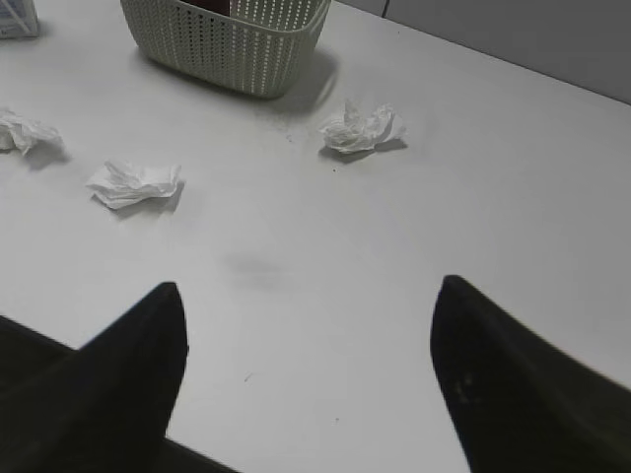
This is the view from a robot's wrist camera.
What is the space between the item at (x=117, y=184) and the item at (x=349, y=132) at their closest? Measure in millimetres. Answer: around 136 millimeters
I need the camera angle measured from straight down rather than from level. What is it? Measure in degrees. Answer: around 36 deg
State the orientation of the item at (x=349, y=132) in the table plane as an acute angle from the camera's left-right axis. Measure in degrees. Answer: around 30 deg
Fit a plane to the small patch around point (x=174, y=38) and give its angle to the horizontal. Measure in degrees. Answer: around 82 deg
